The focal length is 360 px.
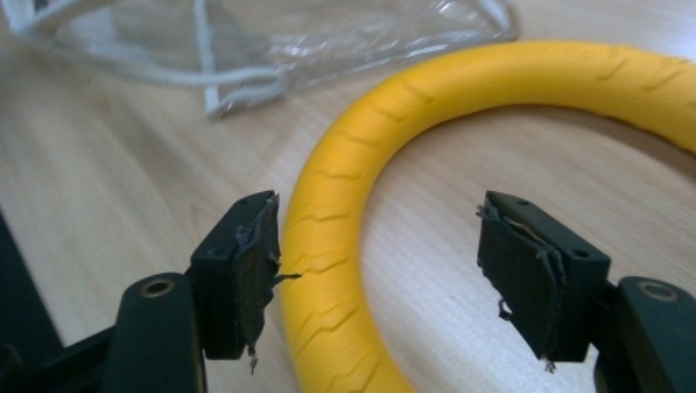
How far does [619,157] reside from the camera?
0.218 metres

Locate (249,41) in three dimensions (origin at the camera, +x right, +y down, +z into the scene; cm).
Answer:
(-8.6, -13.4, 30.9)

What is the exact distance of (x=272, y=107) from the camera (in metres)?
0.271

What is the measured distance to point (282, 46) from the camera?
0.299m

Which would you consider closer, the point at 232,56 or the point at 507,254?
the point at 507,254

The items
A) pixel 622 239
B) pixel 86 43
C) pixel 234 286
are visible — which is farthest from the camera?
pixel 622 239

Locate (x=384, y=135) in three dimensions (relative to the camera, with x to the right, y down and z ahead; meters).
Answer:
(0.021, -0.035, 0.205)

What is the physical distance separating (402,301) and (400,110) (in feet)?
0.355

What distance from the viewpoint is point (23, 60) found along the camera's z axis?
1.100 ft

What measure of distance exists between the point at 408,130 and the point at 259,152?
10.6 cm

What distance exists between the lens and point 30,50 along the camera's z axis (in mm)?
342

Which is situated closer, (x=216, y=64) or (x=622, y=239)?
(x=622, y=239)

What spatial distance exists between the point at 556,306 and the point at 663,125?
0.677ft

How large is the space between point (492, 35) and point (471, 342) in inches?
8.97

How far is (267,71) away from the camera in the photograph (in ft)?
0.795

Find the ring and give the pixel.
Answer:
(346, 245)

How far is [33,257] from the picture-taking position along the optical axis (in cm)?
23.1

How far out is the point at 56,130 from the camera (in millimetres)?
286
